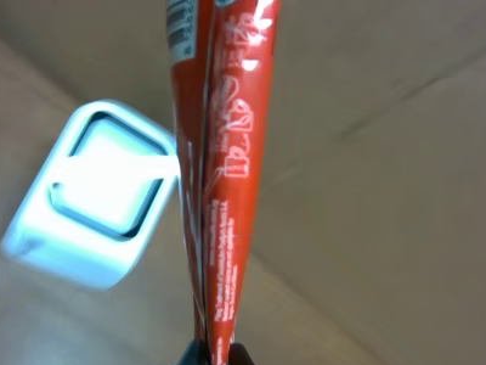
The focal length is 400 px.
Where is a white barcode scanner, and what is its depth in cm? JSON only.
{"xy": [94, 194], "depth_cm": 28.8}
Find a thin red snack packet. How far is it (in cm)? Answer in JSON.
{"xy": [222, 158], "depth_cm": 8.0}
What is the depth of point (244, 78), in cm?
7.9
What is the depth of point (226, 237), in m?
0.082
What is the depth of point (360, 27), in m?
0.238
